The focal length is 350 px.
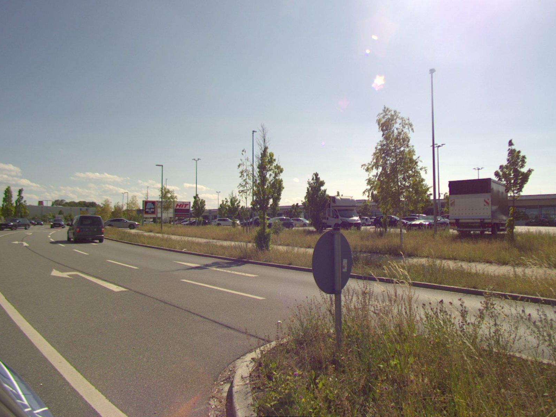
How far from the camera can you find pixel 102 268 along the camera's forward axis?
10.8 metres

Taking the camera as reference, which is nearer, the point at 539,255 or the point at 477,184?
the point at 539,255

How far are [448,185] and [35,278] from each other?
2084cm

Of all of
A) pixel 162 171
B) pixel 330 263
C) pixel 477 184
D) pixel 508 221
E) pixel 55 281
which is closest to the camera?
pixel 55 281

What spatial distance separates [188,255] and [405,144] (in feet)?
39.3

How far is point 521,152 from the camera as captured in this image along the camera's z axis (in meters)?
17.1

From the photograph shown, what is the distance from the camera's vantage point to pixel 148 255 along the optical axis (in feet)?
51.6

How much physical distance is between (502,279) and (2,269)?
14.4 m

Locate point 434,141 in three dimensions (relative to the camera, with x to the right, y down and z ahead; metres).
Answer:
(10.11, -4.21, 22.13)

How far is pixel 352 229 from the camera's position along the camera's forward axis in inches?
993

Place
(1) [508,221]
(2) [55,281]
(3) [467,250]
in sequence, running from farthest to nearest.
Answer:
1. (1) [508,221]
2. (3) [467,250]
3. (2) [55,281]

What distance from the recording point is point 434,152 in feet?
72.1

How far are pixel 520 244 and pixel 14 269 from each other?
19.6 metres

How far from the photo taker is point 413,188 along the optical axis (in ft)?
54.8

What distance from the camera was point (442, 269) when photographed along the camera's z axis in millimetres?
10527

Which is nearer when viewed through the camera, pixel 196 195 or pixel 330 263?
pixel 330 263

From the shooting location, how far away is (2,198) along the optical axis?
58.7 metres

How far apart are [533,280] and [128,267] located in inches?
436

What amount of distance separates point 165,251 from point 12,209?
184 ft

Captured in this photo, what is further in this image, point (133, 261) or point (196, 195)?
point (196, 195)

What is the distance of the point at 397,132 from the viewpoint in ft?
58.8

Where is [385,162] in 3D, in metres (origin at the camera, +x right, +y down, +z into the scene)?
(5.38, -2.22, 17.16)

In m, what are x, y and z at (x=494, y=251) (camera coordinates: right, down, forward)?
(8.75, 1.68, 13.78)
